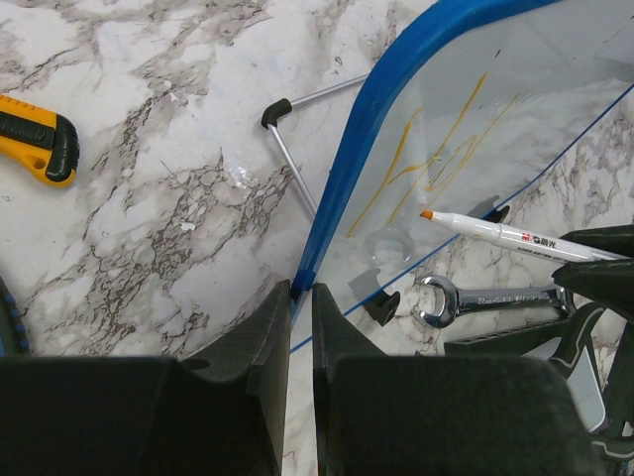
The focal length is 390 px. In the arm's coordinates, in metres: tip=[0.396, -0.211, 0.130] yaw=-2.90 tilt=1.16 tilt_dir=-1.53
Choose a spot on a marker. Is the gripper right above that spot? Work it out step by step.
Marker: pixel (511, 238)
Spot straight below the gripper: (302, 292)
Error right in the image: about 0.083 m
Error up in the image: about 0.024 m
Image right, in the arm's axes = (cos(yaw), sin(yaw)) = (cos(-2.90), sin(-2.90)) = (-0.971, -0.239)
Image up, in the arm's axes = (-sin(yaw), cos(yaw)) = (0.239, -0.971)
Move = error right * image right + error up * image up = 0.083 * (-0.971, -0.239) + 0.024 * (0.239, -0.971) = (-0.075, -0.043) m
Target = tip + move = (0.396, -0.211) + (-0.075, -0.043) = (0.321, -0.254) m
Length of the move = sqrt((-0.075)^2 + (-0.043)^2) = 0.086 m
Lined up (within 0.02 m)? 0.086 >= 0.02, so no
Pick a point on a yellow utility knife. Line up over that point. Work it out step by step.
Yellow utility knife: pixel (38, 138)
Spot straight below the gripper: (302, 292)
Error right in the image: about -0.115 m
Error up in the image: about 0.083 m
Image right, in the arm's axes = (cos(yaw), sin(yaw)) = (cos(-2.90), sin(-2.90)) = (-0.971, -0.239)
Image up, in the arm's axes = (-sin(yaw), cos(yaw)) = (0.239, -0.971)
Move = error right * image right + error up * image up = -0.115 * (-0.971, -0.239) + 0.083 * (0.239, -0.971) = (0.132, -0.053) m
Target = tip + move = (0.396, -0.211) + (0.132, -0.053) = (0.528, -0.264) m
Length of the move = sqrt(0.132^2 + (-0.053)^2) = 0.142 m
Lined up before moving (within 0.02 m)? 0.142 >= 0.02, so no
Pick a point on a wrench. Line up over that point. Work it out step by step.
Wrench: pixel (454, 302)
Spot straight below the gripper: (302, 292)
Error right in the image: about 0.174 m
Error up in the image: about 0.012 m, after correcting for the viewing angle (in raw pixels, the point is below the landing spot)
Image right, in the arm's axes = (cos(yaw), sin(yaw)) = (cos(-2.90), sin(-2.90)) = (-0.971, -0.239)
Image up, in the arm's axes = (-sin(yaw), cos(yaw)) = (0.239, -0.971)
Move = error right * image right + error up * image up = 0.174 * (-0.971, -0.239) + 0.012 * (0.239, -0.971) = (-0.166, -0.053) m
Target = tip + move = (0.396, -0.211) + (-0.166, -0.053) = (0.230, -0.264) m
Length of the move = sqrt((-0.166)^2 + (-0.053)^2) = 0.174 m
Lined up before moving (within 0.02 m)? 0.174 >= 0.02, so no
